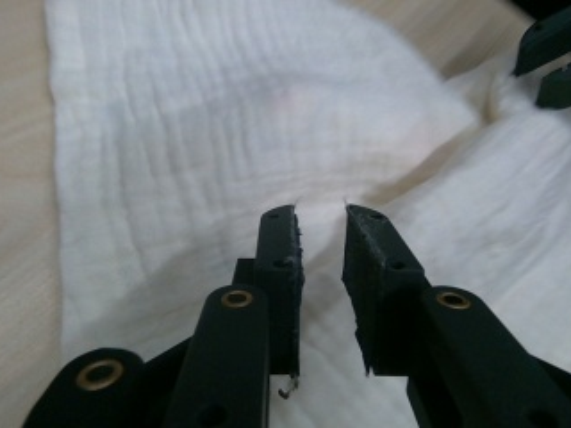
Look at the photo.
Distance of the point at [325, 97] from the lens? 6.8 inches
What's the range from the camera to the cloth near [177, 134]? 6.2 inches
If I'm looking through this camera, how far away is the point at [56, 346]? 4.6 inches
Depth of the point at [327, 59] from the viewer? 7.8 inches
